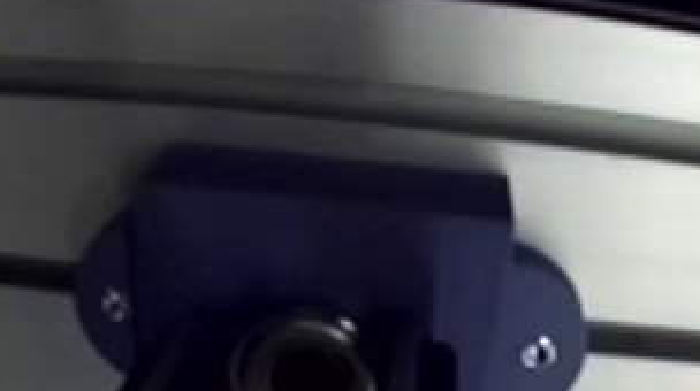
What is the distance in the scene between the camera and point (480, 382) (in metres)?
0.177

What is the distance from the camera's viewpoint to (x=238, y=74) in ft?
0.620

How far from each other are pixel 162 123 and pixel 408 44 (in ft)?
0.186

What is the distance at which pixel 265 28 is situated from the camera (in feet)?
0.592

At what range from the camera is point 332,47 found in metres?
0.180

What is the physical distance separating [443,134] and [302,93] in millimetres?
31

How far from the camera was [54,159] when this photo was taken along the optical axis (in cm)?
19.8

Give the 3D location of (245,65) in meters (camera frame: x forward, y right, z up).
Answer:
(0.184, -0.022, 0.027)

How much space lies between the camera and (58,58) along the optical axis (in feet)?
0.617

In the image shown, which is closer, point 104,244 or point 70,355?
point 104,244

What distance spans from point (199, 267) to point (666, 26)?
10.7cm

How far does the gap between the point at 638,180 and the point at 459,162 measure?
0.128 ft

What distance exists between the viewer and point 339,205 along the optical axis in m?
0.168

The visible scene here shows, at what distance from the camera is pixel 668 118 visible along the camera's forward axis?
0.581ft

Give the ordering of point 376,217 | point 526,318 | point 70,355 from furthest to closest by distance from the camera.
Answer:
point 70,355 > point 526,318 > point 376,217

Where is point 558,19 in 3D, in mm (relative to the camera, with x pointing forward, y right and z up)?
(172, 41, 36)

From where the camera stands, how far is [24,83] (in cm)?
19.7

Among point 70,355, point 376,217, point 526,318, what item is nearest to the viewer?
point 376,217

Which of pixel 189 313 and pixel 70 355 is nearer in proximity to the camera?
pixel 189 313

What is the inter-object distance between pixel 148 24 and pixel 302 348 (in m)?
0.076

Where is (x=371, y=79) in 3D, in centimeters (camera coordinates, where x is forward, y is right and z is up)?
(18.2, 0.4, 2.4)

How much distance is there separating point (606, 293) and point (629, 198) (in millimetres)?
24
